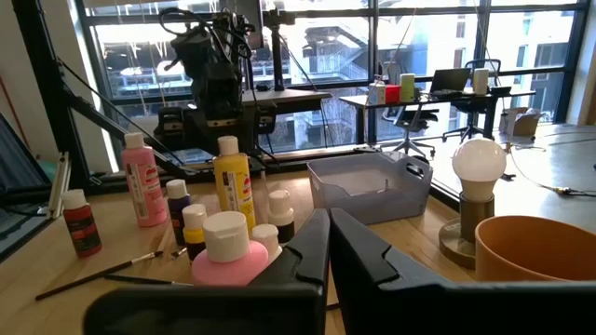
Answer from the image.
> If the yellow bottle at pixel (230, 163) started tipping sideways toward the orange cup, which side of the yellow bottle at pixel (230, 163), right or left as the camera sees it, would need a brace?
right
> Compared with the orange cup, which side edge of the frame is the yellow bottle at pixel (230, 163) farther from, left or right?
right
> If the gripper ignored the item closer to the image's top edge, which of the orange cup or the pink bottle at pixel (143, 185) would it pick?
the orange cup
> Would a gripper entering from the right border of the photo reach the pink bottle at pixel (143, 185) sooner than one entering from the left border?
no
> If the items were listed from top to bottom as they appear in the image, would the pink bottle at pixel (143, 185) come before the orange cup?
yes
